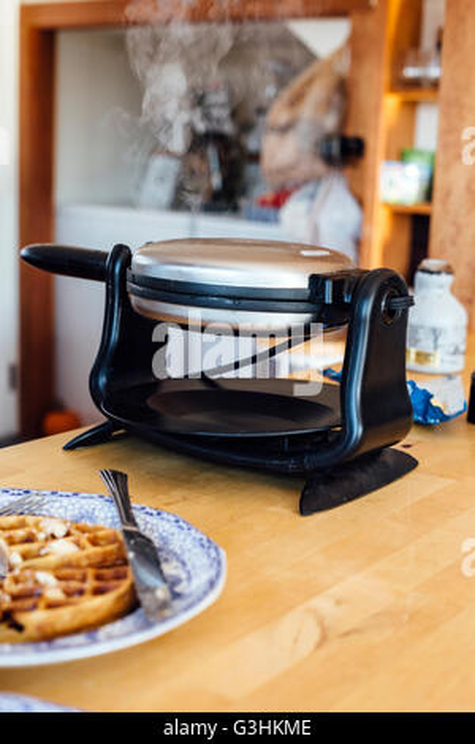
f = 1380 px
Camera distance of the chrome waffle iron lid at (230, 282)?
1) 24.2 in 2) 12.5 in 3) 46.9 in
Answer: 3
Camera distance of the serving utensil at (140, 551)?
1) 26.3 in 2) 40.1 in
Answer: 2
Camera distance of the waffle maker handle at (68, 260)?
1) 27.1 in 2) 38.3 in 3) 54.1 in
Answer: 3
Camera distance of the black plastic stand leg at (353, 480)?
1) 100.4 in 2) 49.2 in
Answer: 2
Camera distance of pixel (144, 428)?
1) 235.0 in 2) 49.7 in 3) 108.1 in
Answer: 2
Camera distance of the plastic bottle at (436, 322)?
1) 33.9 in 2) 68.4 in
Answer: 2
